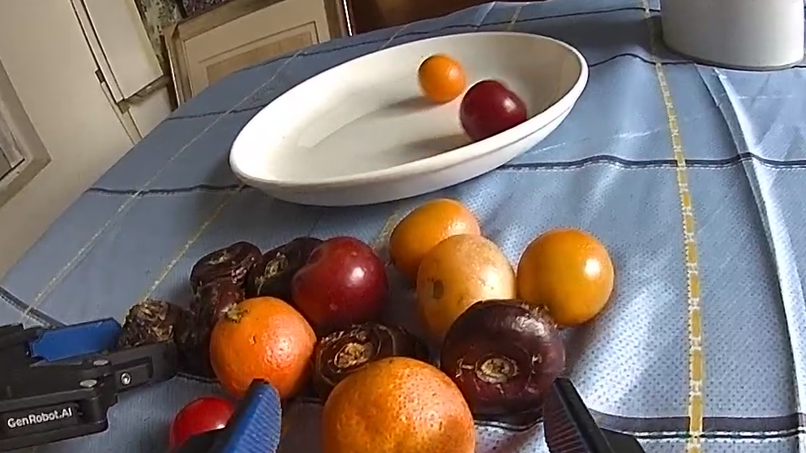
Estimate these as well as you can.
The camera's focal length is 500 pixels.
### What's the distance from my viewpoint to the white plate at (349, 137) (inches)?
14.7 in

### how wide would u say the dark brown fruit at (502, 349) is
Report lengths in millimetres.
40 mm

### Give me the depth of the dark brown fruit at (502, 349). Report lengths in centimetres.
15.4 cm

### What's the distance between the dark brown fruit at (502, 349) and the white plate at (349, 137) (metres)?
0.264 m

